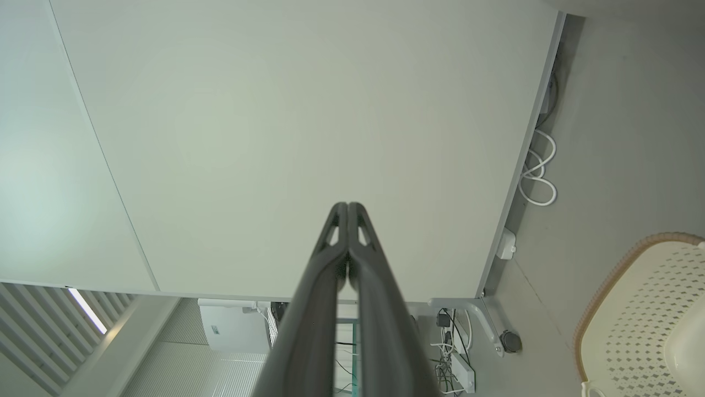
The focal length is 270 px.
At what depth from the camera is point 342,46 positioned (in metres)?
0.602

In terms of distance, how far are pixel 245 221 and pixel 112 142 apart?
1.334ft

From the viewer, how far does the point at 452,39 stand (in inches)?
23.30

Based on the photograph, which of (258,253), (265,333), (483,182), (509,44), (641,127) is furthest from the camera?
(265,333)

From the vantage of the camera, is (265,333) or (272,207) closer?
(272,207)

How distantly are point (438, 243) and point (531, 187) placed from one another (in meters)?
0.318

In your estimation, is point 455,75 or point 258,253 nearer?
point 455,75

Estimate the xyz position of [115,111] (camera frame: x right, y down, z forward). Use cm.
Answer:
(-59.8, -21.8, 66.3)

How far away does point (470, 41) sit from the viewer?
0.592m

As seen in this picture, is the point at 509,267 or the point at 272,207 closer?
the point at 272,207

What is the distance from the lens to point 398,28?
1.916 feet

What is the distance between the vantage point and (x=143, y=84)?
63.6 cm

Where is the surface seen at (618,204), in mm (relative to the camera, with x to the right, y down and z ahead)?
(528, 15, 510)

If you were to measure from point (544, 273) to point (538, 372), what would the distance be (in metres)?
0.286

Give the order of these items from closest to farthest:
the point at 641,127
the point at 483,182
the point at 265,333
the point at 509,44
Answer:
1. the point at 641,127
2. the point at 509,44
3. the point at 483,182
4. the point at 265,333

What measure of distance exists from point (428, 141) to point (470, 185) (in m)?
0.187

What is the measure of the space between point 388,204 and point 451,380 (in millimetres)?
1170

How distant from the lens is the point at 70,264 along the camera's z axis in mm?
937

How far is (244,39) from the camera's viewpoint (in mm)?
596

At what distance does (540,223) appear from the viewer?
0.751 meters

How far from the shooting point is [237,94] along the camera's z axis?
652 millimetres

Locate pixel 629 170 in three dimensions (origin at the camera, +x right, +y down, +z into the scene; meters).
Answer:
(0.529, -0.050, 0.488)

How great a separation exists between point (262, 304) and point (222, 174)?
72.8 cm
